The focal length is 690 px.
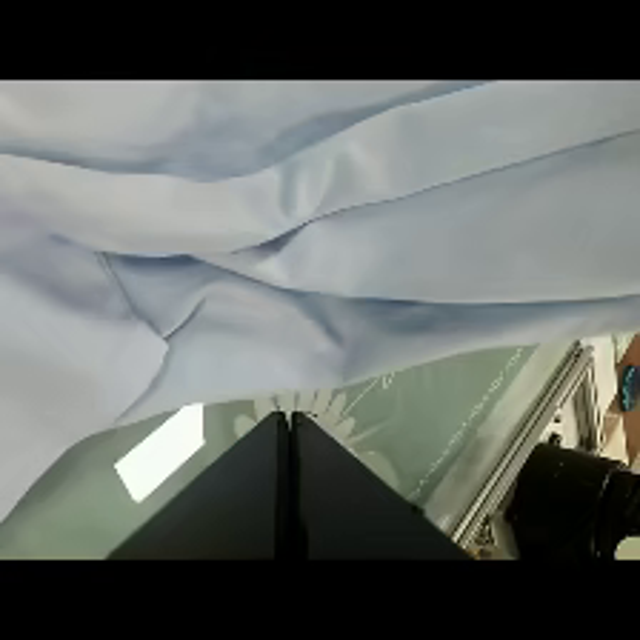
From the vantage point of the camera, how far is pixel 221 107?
330 millimetres

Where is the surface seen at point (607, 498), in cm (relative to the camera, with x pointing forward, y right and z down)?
(57.3, 25.8, 14.0)

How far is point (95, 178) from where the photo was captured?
28.7cm

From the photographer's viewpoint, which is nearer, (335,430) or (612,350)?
(335,430)

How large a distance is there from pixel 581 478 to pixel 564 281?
29.5 cm

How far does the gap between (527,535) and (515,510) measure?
24 mm

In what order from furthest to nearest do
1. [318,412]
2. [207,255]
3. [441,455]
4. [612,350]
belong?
[612,350], [441,455], [318,412], [207,255]

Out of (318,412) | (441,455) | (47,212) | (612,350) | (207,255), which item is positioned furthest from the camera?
(612,350)

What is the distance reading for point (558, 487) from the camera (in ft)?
1.966

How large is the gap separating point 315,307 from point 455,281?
0.079m

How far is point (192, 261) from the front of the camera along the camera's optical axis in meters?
0.330

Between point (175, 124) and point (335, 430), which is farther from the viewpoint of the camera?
point (335, 430)

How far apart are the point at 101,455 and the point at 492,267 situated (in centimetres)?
22.3

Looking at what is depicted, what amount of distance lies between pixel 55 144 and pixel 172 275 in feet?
0.260

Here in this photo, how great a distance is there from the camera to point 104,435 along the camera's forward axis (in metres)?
0.309

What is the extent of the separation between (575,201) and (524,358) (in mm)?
277

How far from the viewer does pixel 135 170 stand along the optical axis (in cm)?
30.1

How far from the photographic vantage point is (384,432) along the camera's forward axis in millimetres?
471

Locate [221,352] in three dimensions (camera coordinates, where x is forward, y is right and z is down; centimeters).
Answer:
(34.9, -3.9, 1.1)

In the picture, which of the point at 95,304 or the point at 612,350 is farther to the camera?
the point at 612,350

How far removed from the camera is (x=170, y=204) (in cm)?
31.6

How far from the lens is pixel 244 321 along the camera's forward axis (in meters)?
0.359

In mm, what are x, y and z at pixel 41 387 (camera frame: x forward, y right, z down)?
(282, -106, 23)
